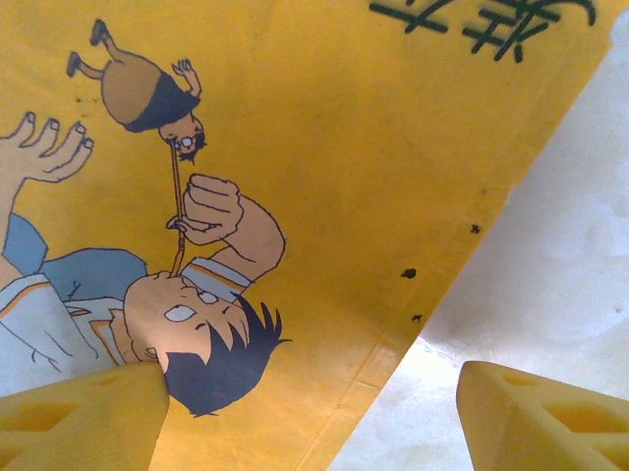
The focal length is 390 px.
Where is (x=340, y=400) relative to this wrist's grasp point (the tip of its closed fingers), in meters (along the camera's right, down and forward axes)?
(0.007, 0.006, 0.001)

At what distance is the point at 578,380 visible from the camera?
4.22 inches

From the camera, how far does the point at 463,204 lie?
77 mm

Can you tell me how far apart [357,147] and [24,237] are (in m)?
0.070

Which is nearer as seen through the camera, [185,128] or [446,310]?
[185,128]

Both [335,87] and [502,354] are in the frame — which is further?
[502,354]

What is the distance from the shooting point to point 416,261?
81mm

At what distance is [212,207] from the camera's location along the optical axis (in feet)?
0.251

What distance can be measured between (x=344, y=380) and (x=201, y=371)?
0.112 ft

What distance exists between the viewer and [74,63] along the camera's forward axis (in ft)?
0.217

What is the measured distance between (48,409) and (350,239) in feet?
0.218

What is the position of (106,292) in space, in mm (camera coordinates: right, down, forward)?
(-44, 12, 84)

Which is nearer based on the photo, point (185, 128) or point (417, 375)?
point (185, 128)

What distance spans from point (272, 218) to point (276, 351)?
3.3cm

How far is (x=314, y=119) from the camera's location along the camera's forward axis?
2.75 inches

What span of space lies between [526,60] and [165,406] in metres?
0.108

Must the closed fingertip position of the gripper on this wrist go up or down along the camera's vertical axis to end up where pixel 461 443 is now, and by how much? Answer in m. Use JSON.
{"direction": "down", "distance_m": 0.028}

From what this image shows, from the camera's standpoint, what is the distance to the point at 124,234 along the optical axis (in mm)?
79

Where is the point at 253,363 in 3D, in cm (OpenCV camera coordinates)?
(-1.3, 2.9, 9.1)

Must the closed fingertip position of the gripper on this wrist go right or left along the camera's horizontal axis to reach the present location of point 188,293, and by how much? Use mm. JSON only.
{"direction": "left", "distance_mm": 27}

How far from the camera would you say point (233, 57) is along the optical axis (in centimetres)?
6.6

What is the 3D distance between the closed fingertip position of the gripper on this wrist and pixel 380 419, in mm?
33

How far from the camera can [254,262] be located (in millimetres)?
81

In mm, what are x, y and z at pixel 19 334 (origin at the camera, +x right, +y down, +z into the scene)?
(-67, 22, 89)

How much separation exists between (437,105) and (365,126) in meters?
0.013
